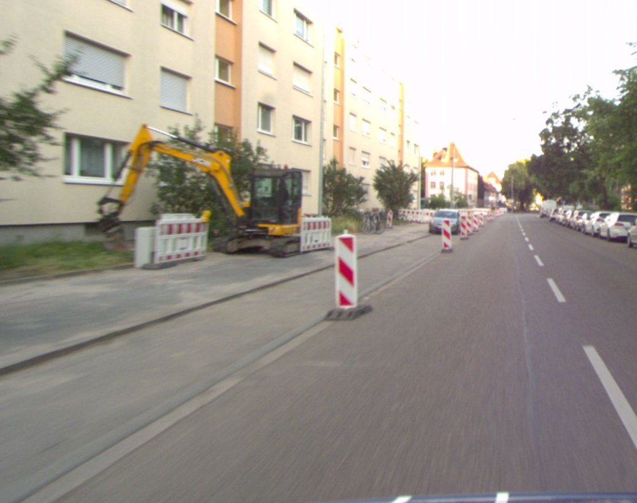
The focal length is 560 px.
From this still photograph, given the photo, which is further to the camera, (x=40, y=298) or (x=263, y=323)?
(x=40, y=298)

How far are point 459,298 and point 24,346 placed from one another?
20.2ft

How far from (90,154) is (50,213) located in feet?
8.81

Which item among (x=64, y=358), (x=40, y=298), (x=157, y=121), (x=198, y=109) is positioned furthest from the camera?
(x=198, y=109)

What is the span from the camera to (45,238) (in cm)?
1791

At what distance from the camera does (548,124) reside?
5395cm

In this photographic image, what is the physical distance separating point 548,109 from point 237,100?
125ft

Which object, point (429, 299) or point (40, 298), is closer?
point (429, 299)

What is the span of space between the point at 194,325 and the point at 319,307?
6.72ft

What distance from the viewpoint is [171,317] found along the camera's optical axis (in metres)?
9.34

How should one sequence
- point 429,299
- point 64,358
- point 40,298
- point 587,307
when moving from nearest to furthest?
point 64,358
point 587,307
point 429,299
point 40,298

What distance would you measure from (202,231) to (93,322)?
23.3ft

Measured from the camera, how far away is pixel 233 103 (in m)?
25.9

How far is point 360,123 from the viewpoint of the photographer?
155 feet

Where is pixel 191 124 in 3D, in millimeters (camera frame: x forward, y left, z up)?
(22940, 4211, 4712)

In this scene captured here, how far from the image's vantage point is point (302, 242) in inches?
708

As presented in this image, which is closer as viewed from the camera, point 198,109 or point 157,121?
point 157,121

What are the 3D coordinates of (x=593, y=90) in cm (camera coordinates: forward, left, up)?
(5024, -2729, 1621)

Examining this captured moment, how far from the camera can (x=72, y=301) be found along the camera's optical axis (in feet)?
35.5

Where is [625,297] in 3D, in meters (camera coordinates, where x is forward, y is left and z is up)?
(8.73, -5.30, -0.87)

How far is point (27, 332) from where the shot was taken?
8582 mm

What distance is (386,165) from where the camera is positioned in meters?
46.1

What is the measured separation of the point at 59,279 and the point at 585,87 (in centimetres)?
5228
